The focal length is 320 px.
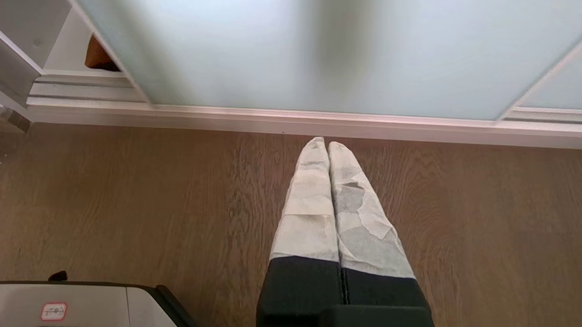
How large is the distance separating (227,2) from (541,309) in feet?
2.775

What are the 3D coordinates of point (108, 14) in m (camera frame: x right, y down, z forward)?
(-0.291, -0.239, 0.520)

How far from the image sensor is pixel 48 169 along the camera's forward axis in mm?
782

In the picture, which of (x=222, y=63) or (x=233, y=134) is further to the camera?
(x=233, y=134)

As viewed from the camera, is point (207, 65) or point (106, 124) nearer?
point (207, 65)

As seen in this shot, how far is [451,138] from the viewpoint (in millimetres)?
783

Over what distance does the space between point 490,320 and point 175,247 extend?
2.240ft

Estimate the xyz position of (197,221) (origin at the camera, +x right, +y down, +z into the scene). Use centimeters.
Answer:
(-21.0, 13.1, 73.1)

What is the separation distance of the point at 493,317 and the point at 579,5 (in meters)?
0.580

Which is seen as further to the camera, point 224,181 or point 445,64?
point 224,181

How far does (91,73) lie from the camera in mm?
803

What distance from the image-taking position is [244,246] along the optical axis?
708 millimetres

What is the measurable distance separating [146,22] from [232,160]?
0.355m

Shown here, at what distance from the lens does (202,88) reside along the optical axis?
27.18 inches

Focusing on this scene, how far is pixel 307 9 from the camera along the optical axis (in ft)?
1.572

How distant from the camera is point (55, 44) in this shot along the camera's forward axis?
83.6 centimetres

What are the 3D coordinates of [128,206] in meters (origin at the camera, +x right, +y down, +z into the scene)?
(-0.374, 0.099, 0.746)

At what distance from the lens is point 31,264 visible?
0.697 metres

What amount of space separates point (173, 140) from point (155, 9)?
366mm

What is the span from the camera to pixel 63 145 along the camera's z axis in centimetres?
80.6

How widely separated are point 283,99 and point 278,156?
0.493 feet
